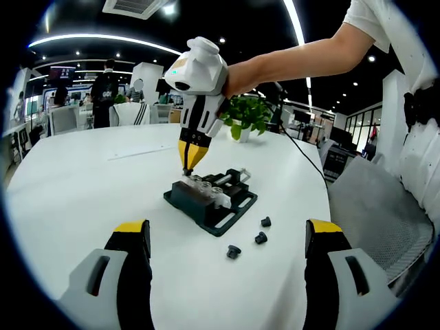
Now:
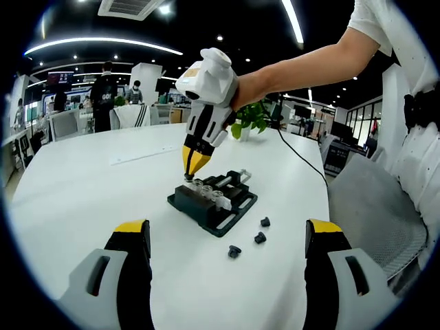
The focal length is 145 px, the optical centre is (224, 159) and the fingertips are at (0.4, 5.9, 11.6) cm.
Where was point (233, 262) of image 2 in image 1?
[232, 263]
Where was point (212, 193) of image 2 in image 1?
[211, 189]
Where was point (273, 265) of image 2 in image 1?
[274, 266]
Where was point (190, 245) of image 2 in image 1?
[188, 244]
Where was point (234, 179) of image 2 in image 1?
[233, 178]
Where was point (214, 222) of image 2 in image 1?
[213, 220]
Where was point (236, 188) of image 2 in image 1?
[235, 187]
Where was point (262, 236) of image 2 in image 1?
[263, 236]
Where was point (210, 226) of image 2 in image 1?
[208, 225]
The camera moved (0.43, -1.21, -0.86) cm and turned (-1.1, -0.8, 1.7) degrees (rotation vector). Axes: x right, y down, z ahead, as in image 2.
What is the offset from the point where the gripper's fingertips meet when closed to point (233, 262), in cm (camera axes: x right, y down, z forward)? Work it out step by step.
Same point in image 1: (232, 263)
Lens distortion: too large to triangulate
Depth by eye ≈ 16.3 cm
Right of the camera ≈ 1.2 cm
Down from the camera ≈ 14.3 cm
Offset = (right, down, depth) - fingertips = (1.2, 14.3, 16.3) - (0.4, 5.9, 11.6) = (0.8, 8.4, 4.7) cm
Is that point where the fingertips would close? no
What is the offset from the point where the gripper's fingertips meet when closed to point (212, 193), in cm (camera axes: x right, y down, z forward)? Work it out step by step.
Same point in image 1: (211, 189)
Lens distortion: small
Corrected for the turn = (211, 189) rotated by (1.1, 0.8, -1.7) degrees = (214, 186)
Disparity in y = 186 - 193 = -7 px, too small to triangulate
Depth by eye ≈ 23.3 cm
Right of the camera ≈ -2.0 cm
Down from the camera ≈ 5.6 cm
Offset = (right, down, depth) - fingertips = (-2.0, 5.6, 23.3) - (0.4, 5.9, 11.6) = (-2.4, -0.3, 11.7) cm
Is that point where the fingertips would close? no
